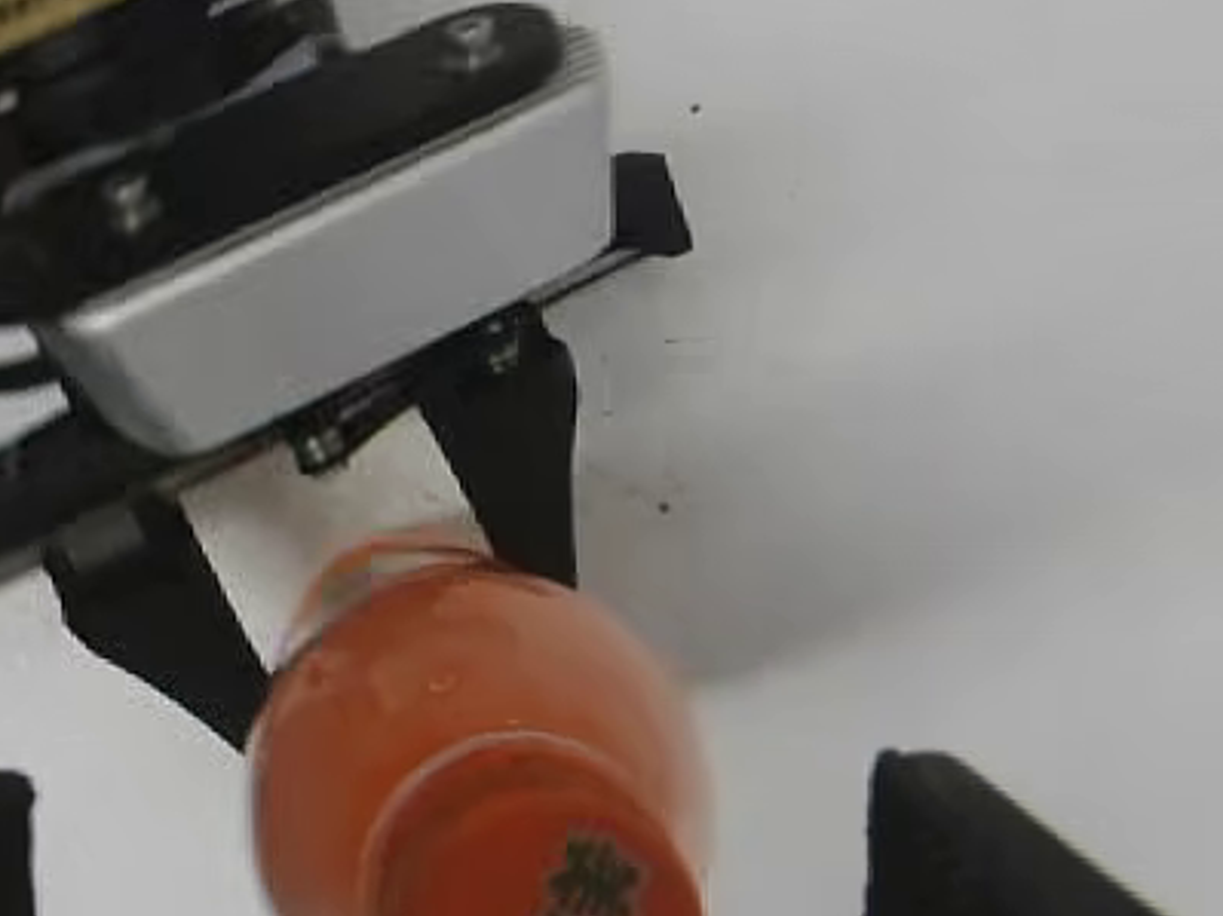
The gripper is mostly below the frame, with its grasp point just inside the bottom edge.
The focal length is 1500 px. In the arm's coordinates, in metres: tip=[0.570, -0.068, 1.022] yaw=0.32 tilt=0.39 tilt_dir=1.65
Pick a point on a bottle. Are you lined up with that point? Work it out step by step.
Bottle: pixel (479, 782)
Going straight down, the gripper lands at: (444, 844)
Error right in the image ≈ 0.004 m
Error up in the image ≈ 0.004 m
Image right, in the arm's axes = (cos(yaw), sin(yaw)) = (cos(0.32), sin(0.32)) = (0.949, 0.315)
Image up, in the arm's axes = (-sin(yaw), cos(yaw)) = (-0.315, 0.949)
Move = error right · image right + error up · image up = 0.004 · (0.949, 0.315) + 0.004 · (-0.315, 0.949) = (0.003, 0.005) m
Goal = tip + move = (0.570, -0.068) + (0.003, 0.005) = (0.573, -0.063) m
Length of the move = √(0.003² + 0.005²) = 0.006 m
Lined up (within 0.02 m)? 0.006 < 0.02, so yes
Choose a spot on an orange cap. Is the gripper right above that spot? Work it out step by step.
Orange cap: pixel (541, 905)
Going straight down, the gripper lands at: (444, 844)
Error right in the image ≈ 0.009 m
Error up in the image ≈ -0.005 m
Image right, in the arm's axes = (cos(yaw), sin(yaw)) = (cos(0.32), sin(0.32)) = (0.949, 0.315)
Image up, in the arm's axes = (-sin(yaw), cos(yaw)) = (-0.315, 0.949)
Move = error right · image right + error up · image up = 0.009 · (0.949, 0.315) + (-0.005) · (-0.315, 0.949) = (0.010, -0.002) m
Goal = tip + move = (0.570, -0.068) + (0.010, -0.002) = (0.580, -0.070) m
Length of the move = √(0.010² + (-0.002)²) = 0.010 m
Lined up (within 0.02 m)? 0.010 < 0.02, so yes
